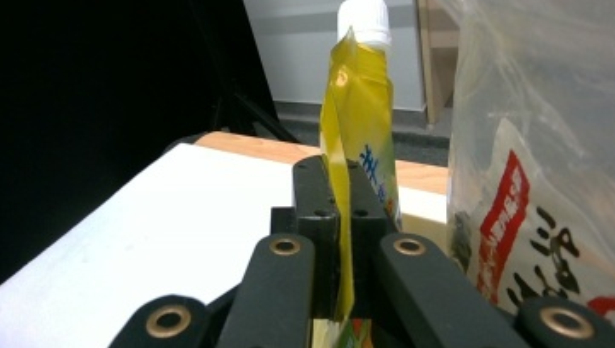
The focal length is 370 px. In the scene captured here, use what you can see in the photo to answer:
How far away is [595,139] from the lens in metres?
0.082

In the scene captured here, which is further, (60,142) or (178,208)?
(60,142)

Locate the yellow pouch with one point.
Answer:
(358, 130)

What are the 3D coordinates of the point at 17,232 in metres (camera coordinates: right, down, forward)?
(-0.928, 0.189, 1.144)

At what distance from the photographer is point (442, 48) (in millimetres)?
1407

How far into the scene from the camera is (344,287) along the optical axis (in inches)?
3.18

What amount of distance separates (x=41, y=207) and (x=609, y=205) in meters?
1.448

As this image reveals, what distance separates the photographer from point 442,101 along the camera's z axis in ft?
5.016

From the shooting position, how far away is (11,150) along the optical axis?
3.487ft

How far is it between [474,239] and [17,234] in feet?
4.661

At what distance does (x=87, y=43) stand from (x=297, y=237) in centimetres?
135.0

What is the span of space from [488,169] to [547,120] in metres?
0.032

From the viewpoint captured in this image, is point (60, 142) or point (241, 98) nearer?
point (60, 142)

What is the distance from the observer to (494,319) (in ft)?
0.179

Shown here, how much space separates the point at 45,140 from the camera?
1128 millimetres

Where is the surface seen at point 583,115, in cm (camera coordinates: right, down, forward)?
(6.1, -1.3, 8.4)

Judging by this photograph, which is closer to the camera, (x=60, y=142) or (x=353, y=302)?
(x=353, y=302)

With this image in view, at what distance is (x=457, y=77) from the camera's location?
128 mm
